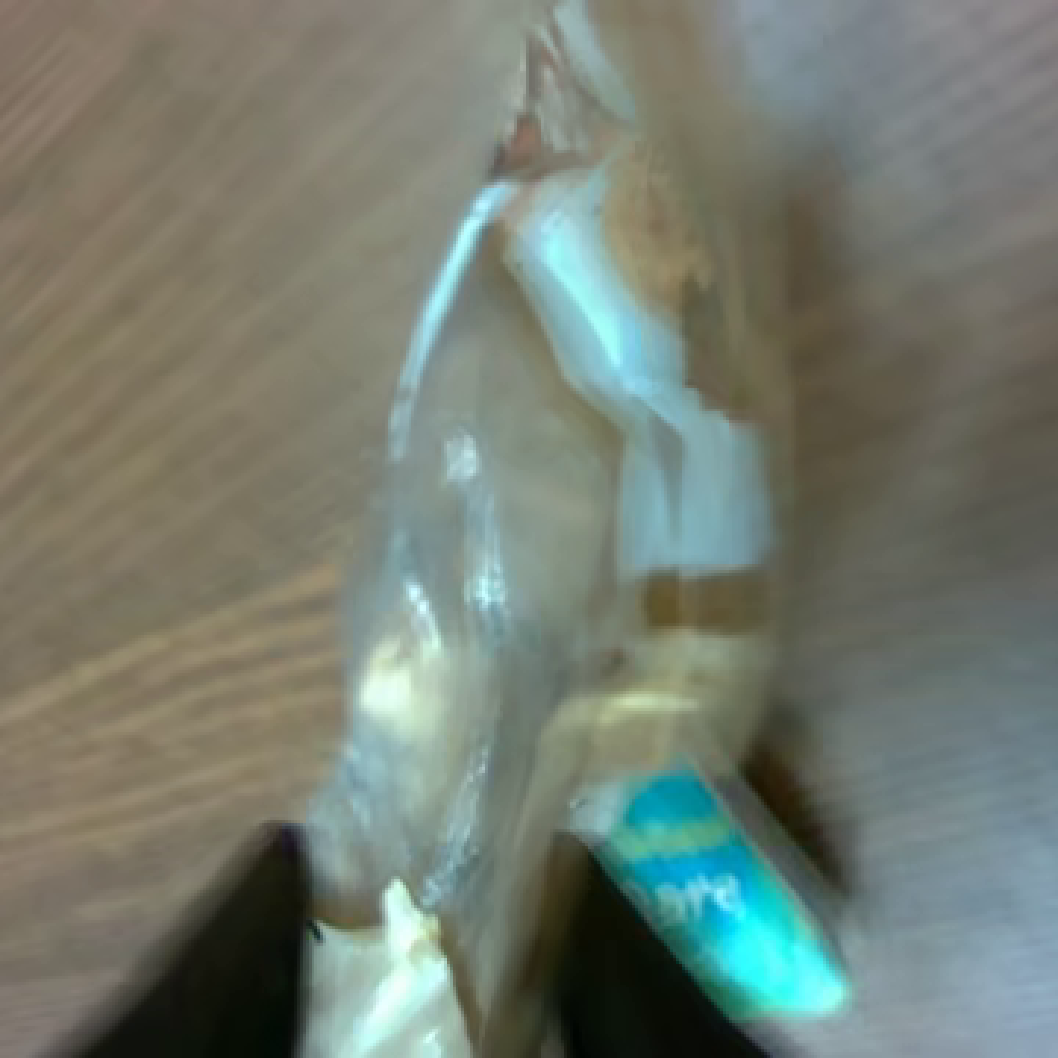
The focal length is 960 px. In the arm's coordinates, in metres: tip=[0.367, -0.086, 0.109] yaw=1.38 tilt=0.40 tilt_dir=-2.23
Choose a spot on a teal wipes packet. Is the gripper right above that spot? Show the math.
Teal wipes packet: pixel (703, 862)
Where the gripper would land: (636, 567)
Error right in the picture ≈ 0.020 m
Error up in the picture ≈ -0.052 m
Picture right, in the arm's axes = (cos(yaw), sin(yaw)) = (cos(1.38), sin(1.38)) = (0.190, 0.982)
Picture up, in the arm's axes = (-sin(yaw), cos(yaw)) = (-0.982, 0.190)
Move = error right × picture right + error up × picture up = 0.020 × (0.190, 0.982) + (-0.052) × (-0.982, 0.190) = (0.055, 0.010) m
Goal = tip + move = (0.367, -0.086) + (0.055, 0.010) = (0.422, -0.076) m
Distance to move = √(0.055² + 0.010²) = 0.056 m
Lined up (within 0.02 m)? 0.056 ≥ 0.02, so no
